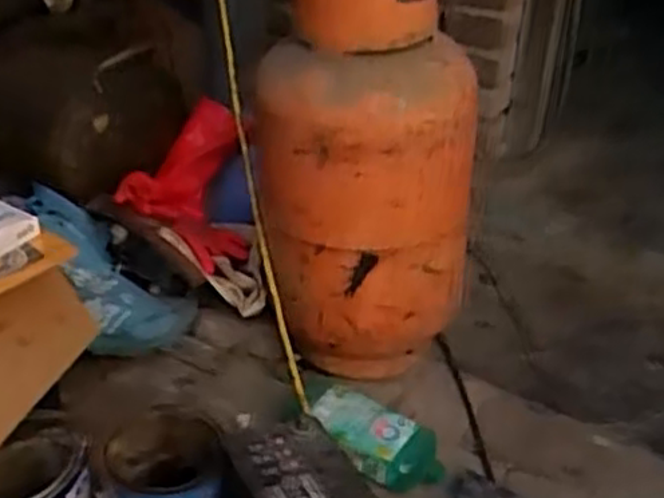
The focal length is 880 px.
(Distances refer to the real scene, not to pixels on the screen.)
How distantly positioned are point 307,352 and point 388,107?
1.493 ft

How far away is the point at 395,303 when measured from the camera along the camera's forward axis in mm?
1299

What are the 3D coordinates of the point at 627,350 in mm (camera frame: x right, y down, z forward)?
(471, 162, 1411)

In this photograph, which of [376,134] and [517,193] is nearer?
[376,134]

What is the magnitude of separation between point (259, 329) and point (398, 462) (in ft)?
1.249

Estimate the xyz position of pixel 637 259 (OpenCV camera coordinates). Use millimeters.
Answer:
(512, 18, 1493)

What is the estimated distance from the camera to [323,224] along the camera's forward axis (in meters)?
1.218

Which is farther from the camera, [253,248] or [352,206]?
[253,248]

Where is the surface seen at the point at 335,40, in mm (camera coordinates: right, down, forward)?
(4, -303, 1310)

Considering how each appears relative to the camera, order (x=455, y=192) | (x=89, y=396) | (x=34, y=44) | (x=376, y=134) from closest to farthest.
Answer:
(x=376, y=134) < (x=455, y=192) < (x=89, y=396) < (x=34, y=44)

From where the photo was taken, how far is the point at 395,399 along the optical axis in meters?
1.343

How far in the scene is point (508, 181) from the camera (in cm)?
171.0

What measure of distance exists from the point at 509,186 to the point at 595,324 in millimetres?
361

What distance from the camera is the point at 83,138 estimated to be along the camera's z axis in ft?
5.062

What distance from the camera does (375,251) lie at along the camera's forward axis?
3.987 feet

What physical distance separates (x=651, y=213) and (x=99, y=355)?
3.488ft

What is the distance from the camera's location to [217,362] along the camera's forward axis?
1.427 m

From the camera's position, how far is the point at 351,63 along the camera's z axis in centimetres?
115.3

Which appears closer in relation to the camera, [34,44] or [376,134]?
[376,134]

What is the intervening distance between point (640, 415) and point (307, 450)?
61.0cm

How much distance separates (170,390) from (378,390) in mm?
331

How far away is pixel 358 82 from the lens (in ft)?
3.741

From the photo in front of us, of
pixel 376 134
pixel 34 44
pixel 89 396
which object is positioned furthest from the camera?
pixel 34 44
